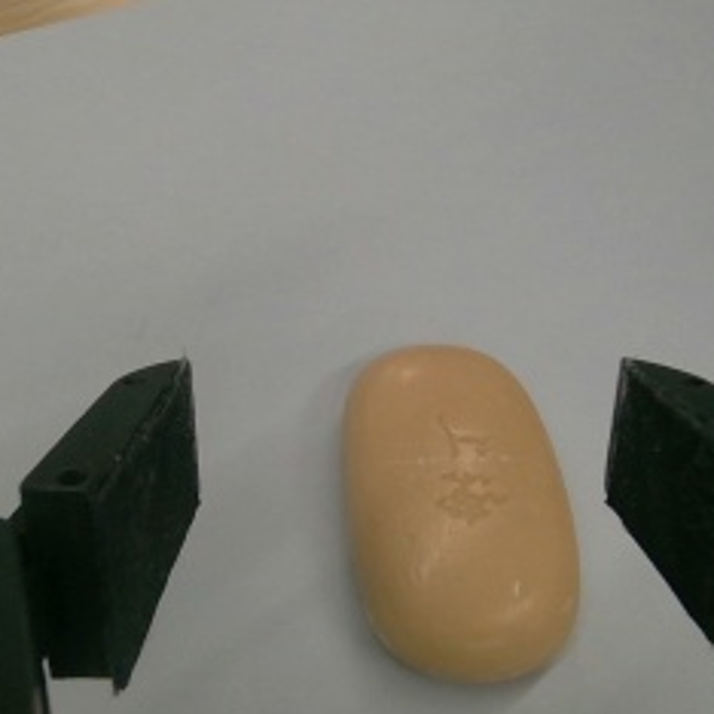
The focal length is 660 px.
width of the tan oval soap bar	5.6 centimeters
